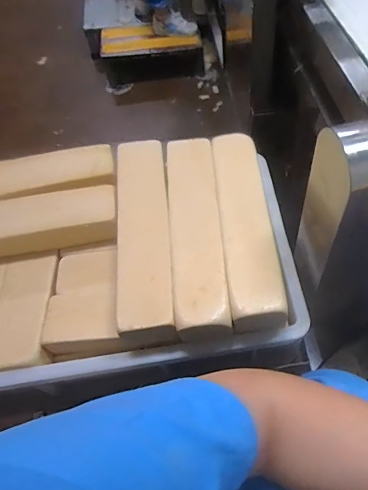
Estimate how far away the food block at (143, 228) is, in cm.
63.3
